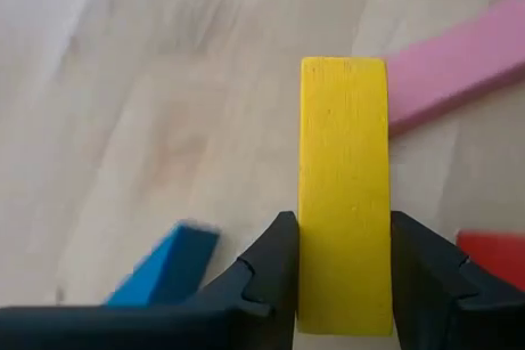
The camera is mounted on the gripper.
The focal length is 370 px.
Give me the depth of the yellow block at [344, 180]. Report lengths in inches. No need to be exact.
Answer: 4 inches.
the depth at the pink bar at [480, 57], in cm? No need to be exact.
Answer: 12 centimetres.
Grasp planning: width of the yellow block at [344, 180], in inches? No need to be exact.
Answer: 1 inch.
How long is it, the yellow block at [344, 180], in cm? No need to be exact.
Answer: 7 centimetres.
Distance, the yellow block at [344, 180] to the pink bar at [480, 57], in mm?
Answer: 69 millimetres.
